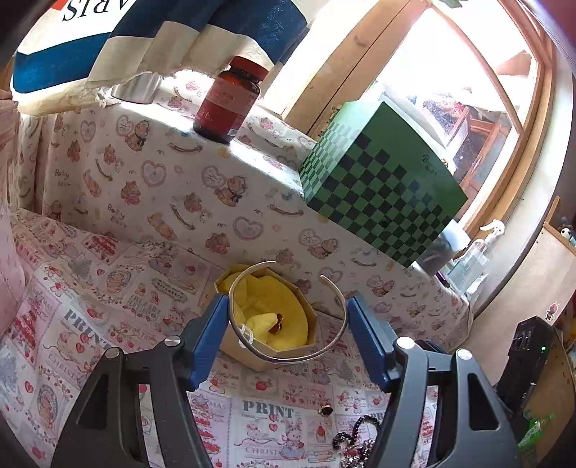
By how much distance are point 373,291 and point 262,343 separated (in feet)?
0.72

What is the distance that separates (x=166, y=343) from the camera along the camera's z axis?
0.230 feet

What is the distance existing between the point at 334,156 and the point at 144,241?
0.862ft

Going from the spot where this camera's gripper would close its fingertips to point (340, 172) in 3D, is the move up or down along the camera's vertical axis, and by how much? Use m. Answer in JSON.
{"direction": "up", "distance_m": 0.100}

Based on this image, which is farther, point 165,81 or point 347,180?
point 165,81

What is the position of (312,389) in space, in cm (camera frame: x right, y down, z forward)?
(2.9, 16.8, 20.8)

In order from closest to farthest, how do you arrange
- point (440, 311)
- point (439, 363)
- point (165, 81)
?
point (439, 363) → point (165, 81) → point (440, 311)

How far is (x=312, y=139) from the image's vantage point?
0.34 m

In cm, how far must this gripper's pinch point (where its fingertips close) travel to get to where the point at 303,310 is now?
13.5

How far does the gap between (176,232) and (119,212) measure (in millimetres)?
91

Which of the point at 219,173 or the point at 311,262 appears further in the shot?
the point at 311,262

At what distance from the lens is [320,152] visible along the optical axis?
0.26 m

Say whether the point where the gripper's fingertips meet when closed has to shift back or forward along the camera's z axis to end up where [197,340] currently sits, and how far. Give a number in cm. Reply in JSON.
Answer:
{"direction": "back", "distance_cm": 5.5}

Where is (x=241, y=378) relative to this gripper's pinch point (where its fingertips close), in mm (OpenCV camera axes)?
(-43, 97, 49)

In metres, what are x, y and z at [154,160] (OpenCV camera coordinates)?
(-0.149, -0.091, 0.205)

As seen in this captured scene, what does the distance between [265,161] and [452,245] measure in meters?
0.34

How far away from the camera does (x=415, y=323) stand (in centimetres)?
39.1

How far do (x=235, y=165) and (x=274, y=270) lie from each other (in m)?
0.15

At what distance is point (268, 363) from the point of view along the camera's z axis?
0.617ft

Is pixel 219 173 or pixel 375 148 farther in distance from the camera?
pixel 219 173

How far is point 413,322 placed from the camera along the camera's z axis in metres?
0.39

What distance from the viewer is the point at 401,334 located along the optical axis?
1.329 feet

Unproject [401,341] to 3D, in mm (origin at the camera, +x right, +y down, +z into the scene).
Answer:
(46, 40, 73)

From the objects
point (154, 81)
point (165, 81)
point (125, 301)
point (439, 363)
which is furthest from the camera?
point (165, 81)

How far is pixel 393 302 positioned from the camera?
345 mm

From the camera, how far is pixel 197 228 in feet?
0.84

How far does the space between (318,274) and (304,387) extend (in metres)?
0.15
